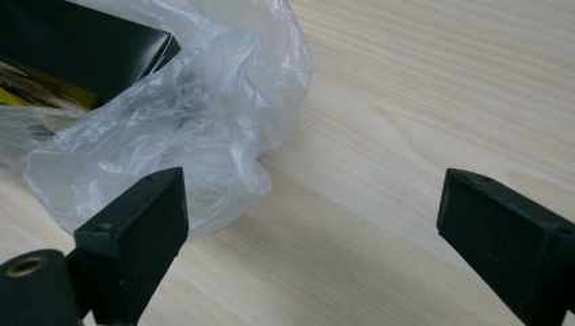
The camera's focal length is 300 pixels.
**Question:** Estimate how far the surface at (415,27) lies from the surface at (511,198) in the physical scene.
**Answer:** about 186mm

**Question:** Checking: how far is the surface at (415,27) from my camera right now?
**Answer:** about 219mm

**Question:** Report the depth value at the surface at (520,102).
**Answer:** about 189mm

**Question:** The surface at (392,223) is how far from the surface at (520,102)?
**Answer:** about 119mm

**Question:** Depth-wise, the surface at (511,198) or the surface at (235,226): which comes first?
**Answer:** the surface at (511,198)

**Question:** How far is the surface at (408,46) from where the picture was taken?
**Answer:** about 213mm

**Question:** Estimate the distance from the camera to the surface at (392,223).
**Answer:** about 169mm

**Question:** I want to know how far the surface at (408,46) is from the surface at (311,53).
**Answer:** about 71mm

